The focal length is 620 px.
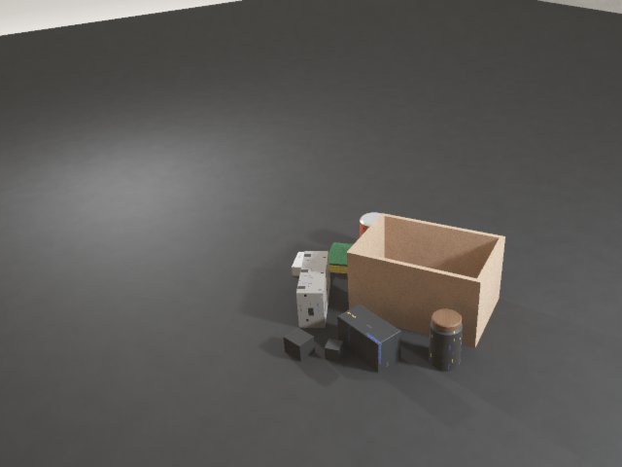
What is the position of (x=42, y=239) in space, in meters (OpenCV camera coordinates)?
(-0.812, 0.019, 1.886)

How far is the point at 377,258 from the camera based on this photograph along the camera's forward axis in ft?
4.457

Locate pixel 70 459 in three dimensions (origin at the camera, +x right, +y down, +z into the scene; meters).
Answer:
(-0.440, 0.414, 1.142)

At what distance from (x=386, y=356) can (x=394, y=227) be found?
36.5 cm

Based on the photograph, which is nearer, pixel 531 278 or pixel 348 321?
pixel 348 321

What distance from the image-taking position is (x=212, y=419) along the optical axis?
1206mm

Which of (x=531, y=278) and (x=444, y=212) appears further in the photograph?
(x=444, y=212)

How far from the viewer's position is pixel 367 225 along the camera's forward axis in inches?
63.73

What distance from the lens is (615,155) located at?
85.25 inches

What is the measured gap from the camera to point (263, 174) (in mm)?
2207

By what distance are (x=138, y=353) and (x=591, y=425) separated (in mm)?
936

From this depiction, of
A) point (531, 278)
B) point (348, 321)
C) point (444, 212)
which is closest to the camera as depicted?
point (348, 321)

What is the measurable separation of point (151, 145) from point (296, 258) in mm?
1152

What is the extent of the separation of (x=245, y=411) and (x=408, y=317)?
16.41 inches

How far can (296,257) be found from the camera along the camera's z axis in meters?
1.655

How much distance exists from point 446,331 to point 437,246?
309 millimetres

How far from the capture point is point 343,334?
134.8 centimetres

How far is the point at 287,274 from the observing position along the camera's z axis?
1634mm

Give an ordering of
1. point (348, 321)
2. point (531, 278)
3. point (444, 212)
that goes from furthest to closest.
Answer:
point (444, 212) → point (531, 278) → point (348, 321)

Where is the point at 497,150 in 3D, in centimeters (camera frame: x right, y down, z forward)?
(67.8, -30.2, 226.7)

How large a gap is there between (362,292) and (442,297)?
0.193 meters

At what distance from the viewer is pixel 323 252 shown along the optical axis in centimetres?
153.4
